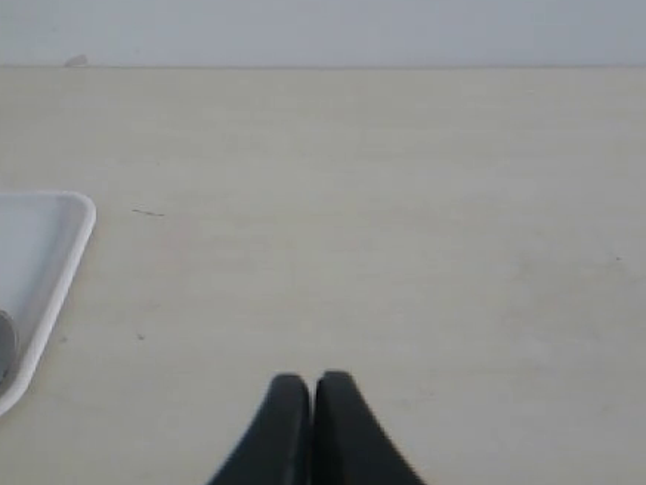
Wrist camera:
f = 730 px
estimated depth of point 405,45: 647 millimetres
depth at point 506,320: 389 millimetres
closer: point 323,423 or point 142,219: point 323,423
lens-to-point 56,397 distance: 349 millimetres
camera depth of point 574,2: 618 millimetres
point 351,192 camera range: 493 millimetres
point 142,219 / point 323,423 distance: 390 millimetres
